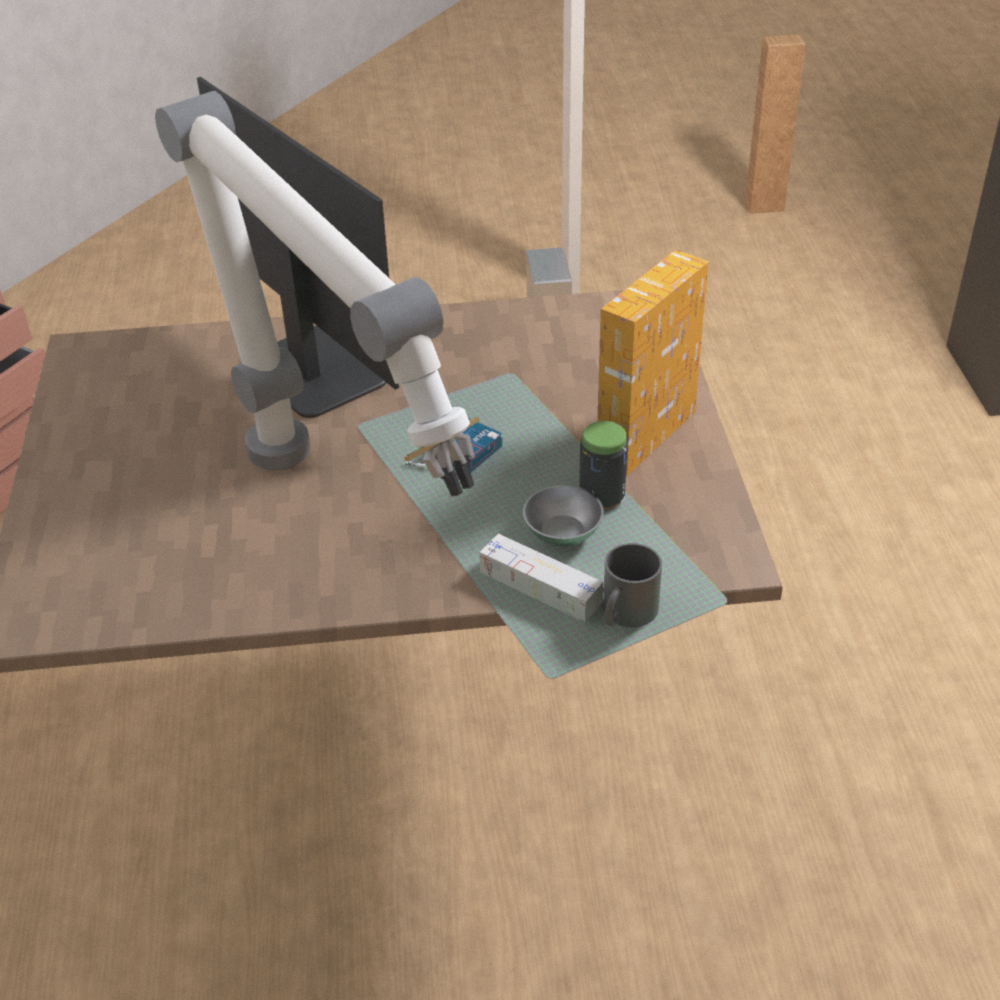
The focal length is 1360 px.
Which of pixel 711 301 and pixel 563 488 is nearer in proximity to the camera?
pixel 563 488

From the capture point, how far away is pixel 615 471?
6.489 feet

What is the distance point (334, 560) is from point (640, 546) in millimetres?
445

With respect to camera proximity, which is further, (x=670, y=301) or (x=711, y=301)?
(x=711, y=301)

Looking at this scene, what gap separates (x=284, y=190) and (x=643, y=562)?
68.4cm

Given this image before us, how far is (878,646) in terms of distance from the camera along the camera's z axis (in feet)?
9.54

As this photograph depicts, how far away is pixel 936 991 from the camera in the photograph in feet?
7.59

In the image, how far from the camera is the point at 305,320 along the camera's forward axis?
220.3cm

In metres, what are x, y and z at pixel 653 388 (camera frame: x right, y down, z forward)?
(0.230, -0.167, 2.038)

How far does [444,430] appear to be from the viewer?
1610 millimetres

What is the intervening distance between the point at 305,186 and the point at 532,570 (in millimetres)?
672

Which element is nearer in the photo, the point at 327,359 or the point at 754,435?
the point at 327,359

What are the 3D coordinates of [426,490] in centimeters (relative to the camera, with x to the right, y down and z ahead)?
(-11.2, -1.4, 207.4)

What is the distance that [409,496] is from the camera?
2.06 meters

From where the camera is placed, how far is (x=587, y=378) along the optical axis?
7.485 ft

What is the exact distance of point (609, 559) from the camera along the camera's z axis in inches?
72.55

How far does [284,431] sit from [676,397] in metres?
0.61
